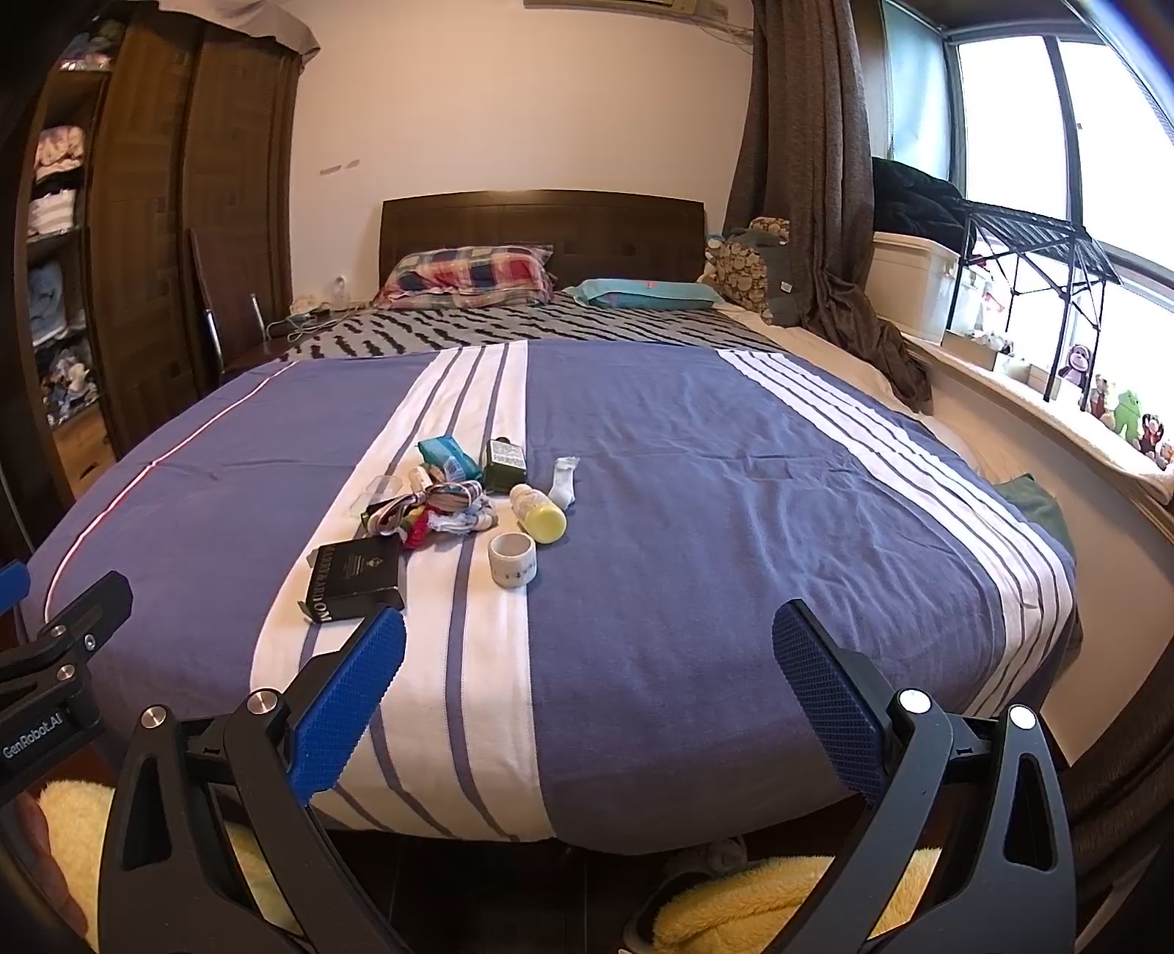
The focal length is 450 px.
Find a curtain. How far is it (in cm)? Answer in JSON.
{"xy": [807, 184], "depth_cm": 121.9}
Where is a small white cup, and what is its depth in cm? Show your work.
Location: (511, 560)
Edge pixels: (489, 564), (536, 556)
Span in pixels = √((536 − 489)² + (564 − 556)²) = 48 px
Real span ≈ 3.3 cm
Depth = focal length × real span / span in pixels = 450 × 3.3 / 48 = 30.9 cm
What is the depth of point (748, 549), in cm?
35.5
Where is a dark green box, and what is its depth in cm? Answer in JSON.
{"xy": [504, 463], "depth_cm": 43.0}
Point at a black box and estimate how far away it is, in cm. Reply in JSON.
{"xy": [359, 577], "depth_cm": 28.6}
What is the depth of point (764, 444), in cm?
57.5
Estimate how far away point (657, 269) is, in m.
1.889
